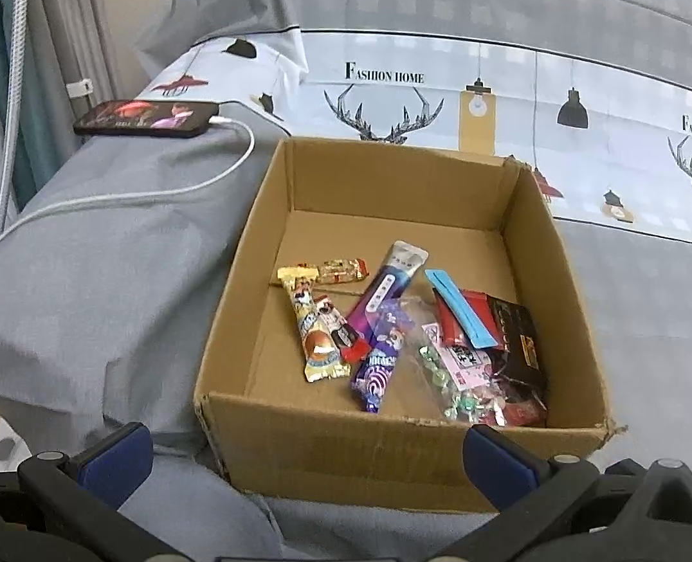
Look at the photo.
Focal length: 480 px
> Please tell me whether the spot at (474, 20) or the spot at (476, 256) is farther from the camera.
spot at (474, 20)
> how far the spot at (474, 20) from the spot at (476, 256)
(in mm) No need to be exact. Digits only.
413
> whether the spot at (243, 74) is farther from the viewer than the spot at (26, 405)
yes
